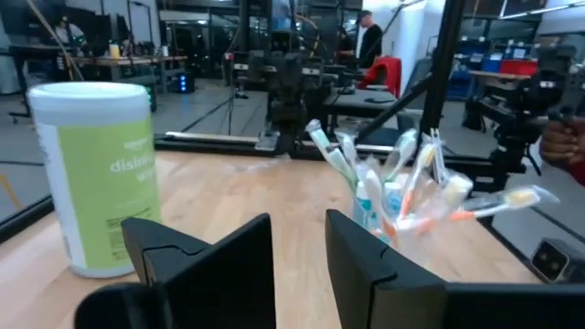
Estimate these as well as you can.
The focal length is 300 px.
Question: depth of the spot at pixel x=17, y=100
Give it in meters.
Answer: Seen from the camera, the spot at pixel x=17, y=100 lies at a depth of 4.575 meters.

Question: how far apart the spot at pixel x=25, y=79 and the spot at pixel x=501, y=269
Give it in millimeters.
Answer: The actual distance between the spot at pixel x=25, y=79 and the spot at pixel x=501, y=269 is close to 5842 millimeters.

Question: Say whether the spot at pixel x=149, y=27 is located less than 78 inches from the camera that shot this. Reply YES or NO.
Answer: NO.

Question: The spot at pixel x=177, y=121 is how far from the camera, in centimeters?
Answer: The spot at pixel x=177, y=121 has a depth from the camera of 414.0 centimeters.

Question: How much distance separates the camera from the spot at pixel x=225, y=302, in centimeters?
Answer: Looking through the camera, the spot at pixel x=225, y=302 is about 6.8 centimeters away.

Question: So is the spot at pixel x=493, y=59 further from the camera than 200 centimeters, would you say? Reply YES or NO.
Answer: YES.

